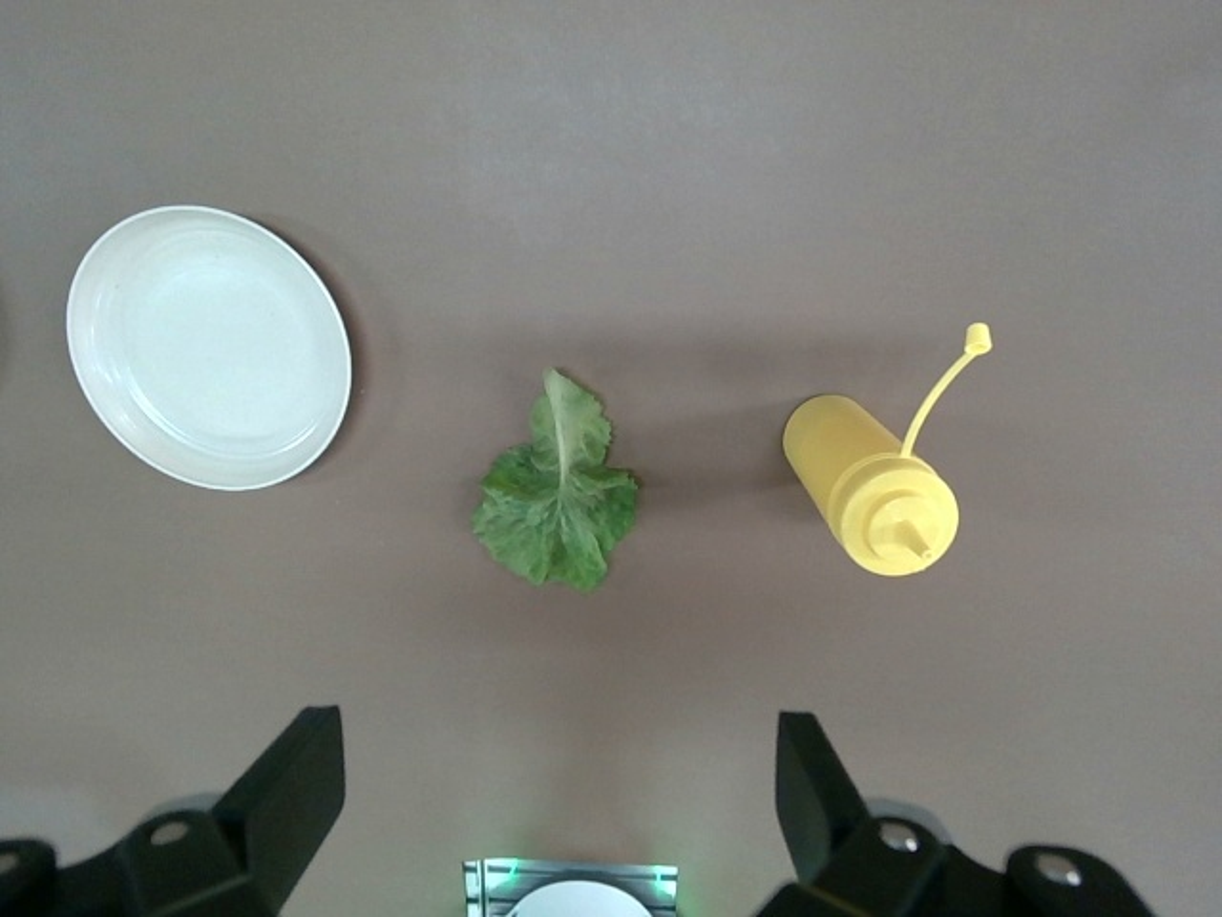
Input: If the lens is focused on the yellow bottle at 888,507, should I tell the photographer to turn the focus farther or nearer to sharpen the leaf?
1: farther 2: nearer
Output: 1
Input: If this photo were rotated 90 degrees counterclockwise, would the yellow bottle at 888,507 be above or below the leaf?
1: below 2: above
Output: 2
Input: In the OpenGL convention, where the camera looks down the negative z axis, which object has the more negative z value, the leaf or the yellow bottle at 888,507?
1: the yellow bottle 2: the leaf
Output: 2
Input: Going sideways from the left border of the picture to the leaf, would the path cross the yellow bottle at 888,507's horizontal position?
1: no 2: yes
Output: 1
